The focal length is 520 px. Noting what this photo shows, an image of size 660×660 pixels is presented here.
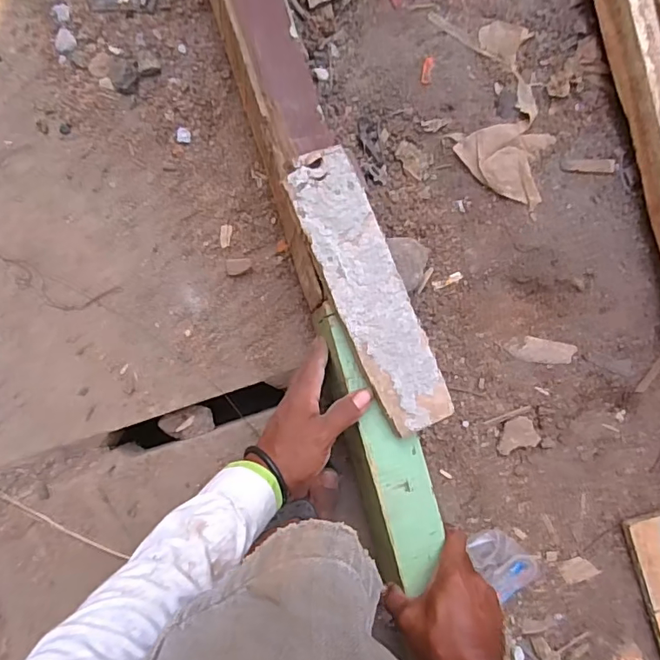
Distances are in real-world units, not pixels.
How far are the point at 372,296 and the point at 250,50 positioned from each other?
253mm

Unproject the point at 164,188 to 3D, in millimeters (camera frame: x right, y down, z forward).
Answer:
(-180, -150, 599)

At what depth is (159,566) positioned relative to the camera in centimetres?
34.7

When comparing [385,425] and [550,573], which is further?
[550,573]

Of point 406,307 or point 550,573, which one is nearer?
point 406,307

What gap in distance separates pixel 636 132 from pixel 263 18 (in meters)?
0.39

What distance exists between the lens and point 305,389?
473 millimetres

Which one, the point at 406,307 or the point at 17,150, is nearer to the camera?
the point at 406,307

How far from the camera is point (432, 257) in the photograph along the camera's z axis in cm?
60.4

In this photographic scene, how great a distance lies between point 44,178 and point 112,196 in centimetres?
7.0

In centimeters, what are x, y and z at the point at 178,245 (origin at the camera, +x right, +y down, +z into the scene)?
(-16.6, -8.7, 59.4)

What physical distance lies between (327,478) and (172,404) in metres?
0.19

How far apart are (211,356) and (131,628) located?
313mm

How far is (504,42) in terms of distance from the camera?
584 millimetres

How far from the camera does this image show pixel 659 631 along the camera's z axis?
54.6cm

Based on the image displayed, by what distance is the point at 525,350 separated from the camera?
0.60 m

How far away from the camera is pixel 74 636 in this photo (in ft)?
0.98

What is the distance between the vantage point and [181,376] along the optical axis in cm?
57.7

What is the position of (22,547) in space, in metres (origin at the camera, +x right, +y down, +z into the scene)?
(-0.328, 0.237, 0.548)

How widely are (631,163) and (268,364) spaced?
0.46 meters

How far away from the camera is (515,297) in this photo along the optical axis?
60.9 cm
